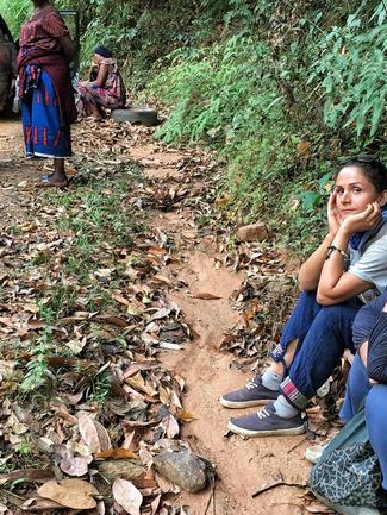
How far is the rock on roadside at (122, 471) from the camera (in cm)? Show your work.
Opposite edges: (98, 466), (147, 472)
True span ~ 22.9 cm
Span in the image = sqrt((147 - 98)**2 + (472 - 466)**2) = 49 px
Focal length ~ 650 px
Distance from the camera = focal length * true span / span in the image = 650 * 22.9 / 49 = 303.8 cm
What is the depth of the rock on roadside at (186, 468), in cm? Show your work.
Opposite edges: (158, 451), (208, 485)
True span ~ 28.0 cm
Span in the image = sqrt((208 - 158)**2 + (485 - 451)**2) = 60 px
Distance from the camera = focal length * true span / span in the image = 650 * 28.0 / 60 = 303.3 cm
